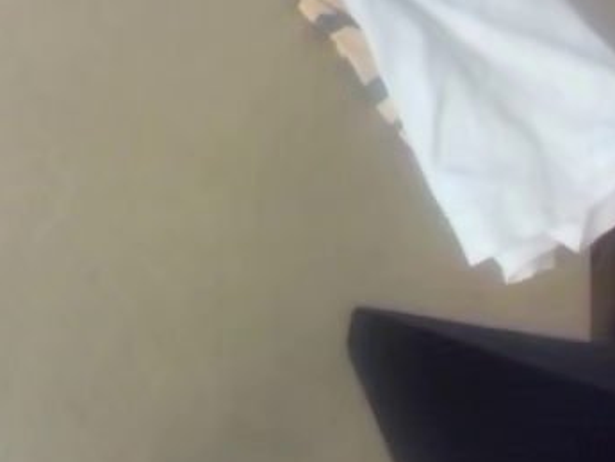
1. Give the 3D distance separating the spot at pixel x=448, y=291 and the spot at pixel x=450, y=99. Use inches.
4.3 inches
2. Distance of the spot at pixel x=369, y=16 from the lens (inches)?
13.5 inches
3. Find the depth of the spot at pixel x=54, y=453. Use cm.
27.2 centimetres
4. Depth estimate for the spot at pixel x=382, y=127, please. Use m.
0.368 metres
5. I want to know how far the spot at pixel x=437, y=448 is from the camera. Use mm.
86 millimetres
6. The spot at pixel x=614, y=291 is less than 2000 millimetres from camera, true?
yes
